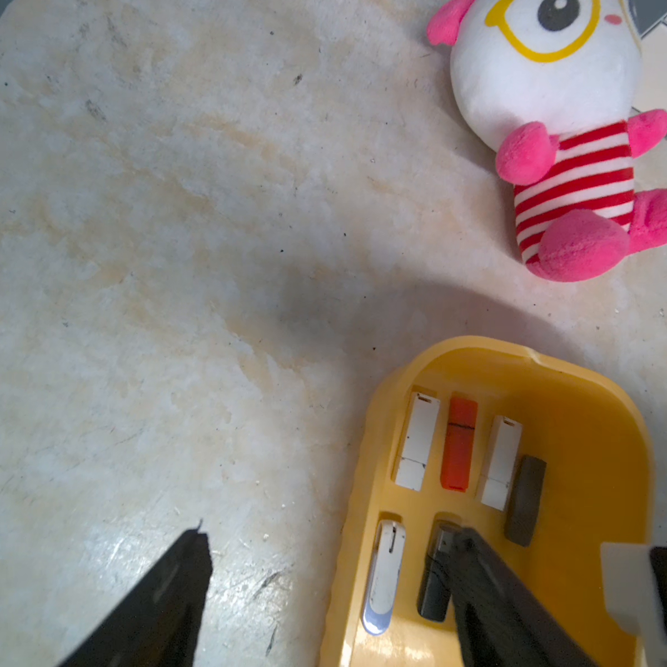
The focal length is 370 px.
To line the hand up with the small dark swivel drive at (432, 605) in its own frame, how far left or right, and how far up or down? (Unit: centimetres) right by 5.8; down by 15.5
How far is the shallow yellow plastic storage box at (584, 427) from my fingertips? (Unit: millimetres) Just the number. 212
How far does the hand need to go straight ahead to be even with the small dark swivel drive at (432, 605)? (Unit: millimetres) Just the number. 72
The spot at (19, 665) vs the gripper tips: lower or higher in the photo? lower
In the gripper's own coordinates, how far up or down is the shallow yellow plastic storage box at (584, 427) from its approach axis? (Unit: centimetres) down by 6.9
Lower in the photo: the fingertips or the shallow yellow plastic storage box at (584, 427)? the fingertips
